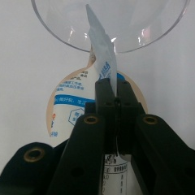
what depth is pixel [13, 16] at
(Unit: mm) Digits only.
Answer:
244
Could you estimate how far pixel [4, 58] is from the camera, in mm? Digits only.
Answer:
234
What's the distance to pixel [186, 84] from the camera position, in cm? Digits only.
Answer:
24.7
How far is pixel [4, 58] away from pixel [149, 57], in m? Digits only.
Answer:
0.197
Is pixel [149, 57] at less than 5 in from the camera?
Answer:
no
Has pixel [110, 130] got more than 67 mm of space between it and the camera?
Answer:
yes
